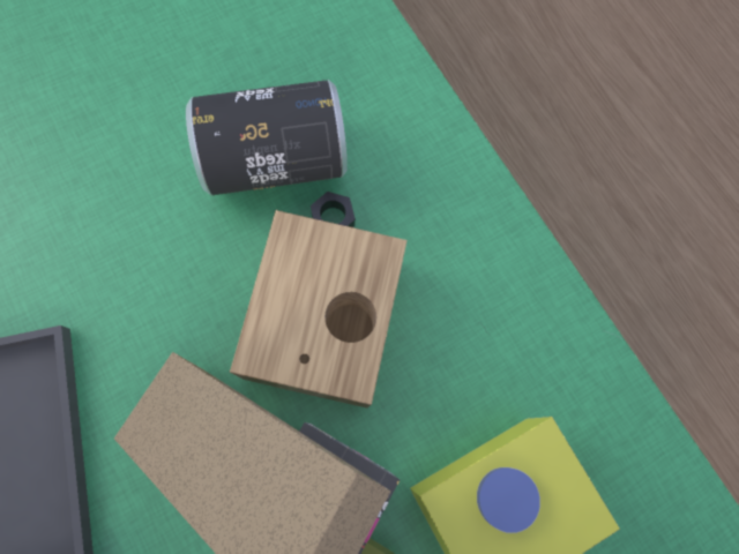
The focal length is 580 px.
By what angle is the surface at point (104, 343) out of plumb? 90°
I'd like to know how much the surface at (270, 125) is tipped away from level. 15°
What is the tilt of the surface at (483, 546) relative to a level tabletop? 0°
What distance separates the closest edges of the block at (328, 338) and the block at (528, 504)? 2.5 inches
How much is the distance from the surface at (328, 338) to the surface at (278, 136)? 5.8 inches
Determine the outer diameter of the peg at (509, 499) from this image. 1.5 inches
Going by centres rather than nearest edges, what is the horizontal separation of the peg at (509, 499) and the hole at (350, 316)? 6.1 inches
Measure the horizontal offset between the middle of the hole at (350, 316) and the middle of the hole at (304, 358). 1.7 inches
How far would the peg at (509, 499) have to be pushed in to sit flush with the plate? 0.3 inches
